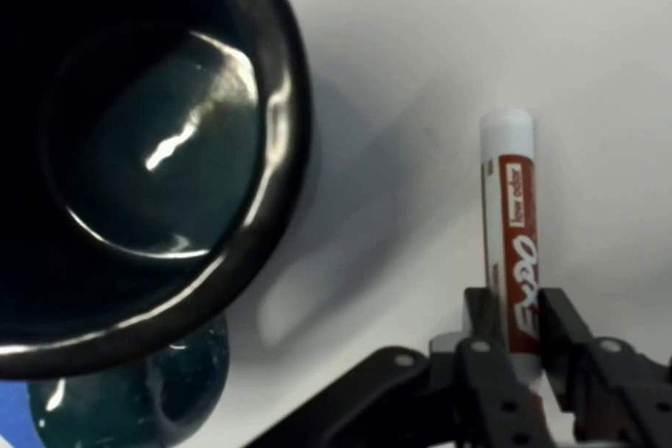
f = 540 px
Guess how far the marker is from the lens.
approximately 17.2 cm
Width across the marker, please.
approximately 1.7 cm
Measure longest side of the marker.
approximately 8.2 cm
